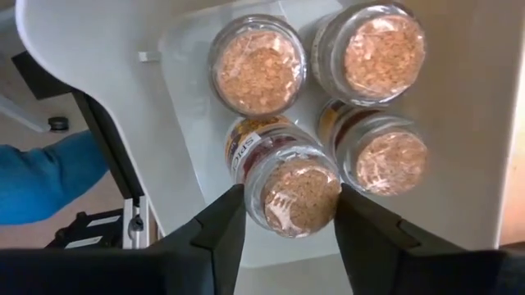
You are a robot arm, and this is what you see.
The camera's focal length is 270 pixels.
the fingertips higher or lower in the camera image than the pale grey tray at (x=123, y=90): lower
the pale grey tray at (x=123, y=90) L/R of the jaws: left
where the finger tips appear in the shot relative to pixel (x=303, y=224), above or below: above
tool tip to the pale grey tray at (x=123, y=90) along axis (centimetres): 1.9
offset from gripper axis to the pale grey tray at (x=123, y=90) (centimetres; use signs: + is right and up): (-7.1, 3.9)
